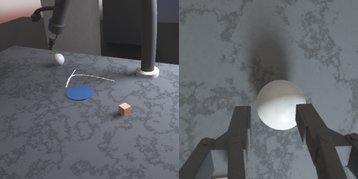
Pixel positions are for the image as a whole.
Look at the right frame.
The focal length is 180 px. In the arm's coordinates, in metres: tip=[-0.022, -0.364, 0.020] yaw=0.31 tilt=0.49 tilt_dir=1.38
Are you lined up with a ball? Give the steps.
Ball: pixel (279, 104)
Going straight down, the gripper lands at: (246, 98)
Error right in the picture ≈ 0.025 m
Error up in the picture ≈ -0.002 m
Picture right, in the arm's axes = (cos(yaw), sin(yaw)) = (cos(0.31), sin(0.31)) = (0.952, 0.305)
Picture up, in the arm's axes = (-sin(yaw), cos(yaw)) = (-0.305, 0.952)
Move = error right * picture right + error up * picture up = 0.025 * (0.952, 0.305) + (-0.002) * (-0.305, 0.952) = (0.024, 0.006) m
Target = tip + move = (-0.022, -0.364) + (0.024, 0.006) = (0.002, -0.358) m
Distance to move = sqrt(0.024^2 + 0.006^2) = 0.025 m
Lined up (within 0.02 m)? 0.025 >= 0.02, so no
